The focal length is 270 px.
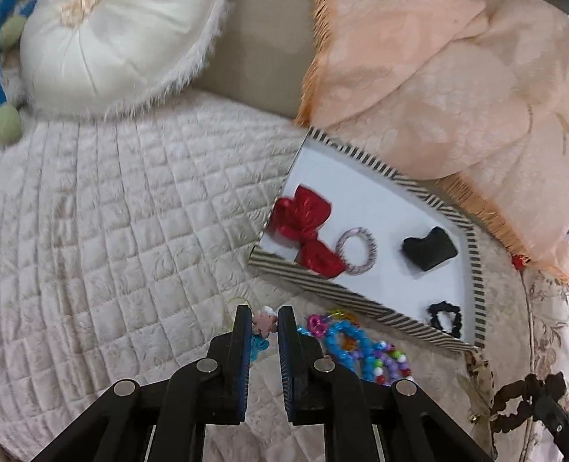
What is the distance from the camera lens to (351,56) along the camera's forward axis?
0.314 m

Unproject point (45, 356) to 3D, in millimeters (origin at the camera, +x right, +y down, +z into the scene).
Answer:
(-203, 104, 142)

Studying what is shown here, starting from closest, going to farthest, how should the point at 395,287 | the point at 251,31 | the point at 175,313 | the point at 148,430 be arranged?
1. the point at 148,430
2. the point at 175,313
3. the point at 395,287
4. the point at 251,31

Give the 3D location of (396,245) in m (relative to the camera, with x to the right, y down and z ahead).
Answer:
(0.151, 0.017, 0.341)

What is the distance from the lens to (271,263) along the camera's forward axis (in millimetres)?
244

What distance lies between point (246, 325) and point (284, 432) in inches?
6.03

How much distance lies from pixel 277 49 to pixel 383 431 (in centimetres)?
48.6

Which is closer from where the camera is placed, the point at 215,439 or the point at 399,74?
the point at 215,439

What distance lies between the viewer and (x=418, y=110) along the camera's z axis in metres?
0.366

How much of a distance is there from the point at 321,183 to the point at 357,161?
0.262 feet

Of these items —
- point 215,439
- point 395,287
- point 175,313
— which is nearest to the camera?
point 215,439

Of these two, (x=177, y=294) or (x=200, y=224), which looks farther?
(x=200, y=224)

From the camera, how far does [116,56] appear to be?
0.244 m

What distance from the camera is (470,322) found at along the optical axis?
0.304 m

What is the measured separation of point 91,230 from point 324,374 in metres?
0.262

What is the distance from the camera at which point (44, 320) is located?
0.157 meters

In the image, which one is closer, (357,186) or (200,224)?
(200,224)

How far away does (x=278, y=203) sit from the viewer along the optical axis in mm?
267

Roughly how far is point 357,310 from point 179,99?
0.417 m

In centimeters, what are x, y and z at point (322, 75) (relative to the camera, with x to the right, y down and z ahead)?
(5.8, -22.4, 33.8)

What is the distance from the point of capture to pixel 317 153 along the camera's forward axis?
393 millimetres

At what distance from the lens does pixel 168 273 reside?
0.755 ft

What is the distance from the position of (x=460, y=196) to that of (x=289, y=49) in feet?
1.314
